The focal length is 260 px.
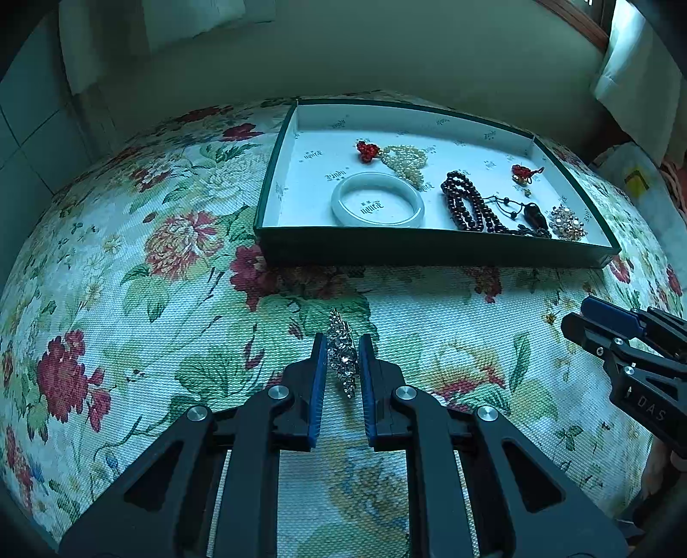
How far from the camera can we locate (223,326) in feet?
0.455

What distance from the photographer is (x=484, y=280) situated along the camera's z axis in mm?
165

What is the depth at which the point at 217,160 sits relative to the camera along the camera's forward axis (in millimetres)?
235

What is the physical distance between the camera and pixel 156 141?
30.9 cm

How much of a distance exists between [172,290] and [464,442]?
178 mm

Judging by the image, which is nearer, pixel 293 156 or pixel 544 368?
pixel 544 368

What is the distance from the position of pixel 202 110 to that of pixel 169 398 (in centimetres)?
50.3

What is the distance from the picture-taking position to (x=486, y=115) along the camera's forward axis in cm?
45.6

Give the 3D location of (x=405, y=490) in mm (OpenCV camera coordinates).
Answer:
(30, 103, 94)

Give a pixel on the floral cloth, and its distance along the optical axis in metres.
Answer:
(172, 301), 0.145 metres

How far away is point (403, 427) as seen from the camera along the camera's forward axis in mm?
67

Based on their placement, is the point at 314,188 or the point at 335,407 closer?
the point at 335,407

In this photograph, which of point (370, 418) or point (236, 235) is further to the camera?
point (236, 235)

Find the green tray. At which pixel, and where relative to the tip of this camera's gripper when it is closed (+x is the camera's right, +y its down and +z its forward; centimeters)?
(430,253), offset (5.3, -4.9, 2.5)

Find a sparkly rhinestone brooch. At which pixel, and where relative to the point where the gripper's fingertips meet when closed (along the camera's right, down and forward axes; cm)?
(342, 354), offset (0.0, 0.3, -0.7)

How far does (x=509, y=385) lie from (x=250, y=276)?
0.565ft

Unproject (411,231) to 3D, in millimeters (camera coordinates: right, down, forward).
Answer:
(36, -24, 136)

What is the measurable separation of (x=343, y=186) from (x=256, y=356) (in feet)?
0.445

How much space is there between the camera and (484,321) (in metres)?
0.147

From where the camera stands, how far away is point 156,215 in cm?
18.8
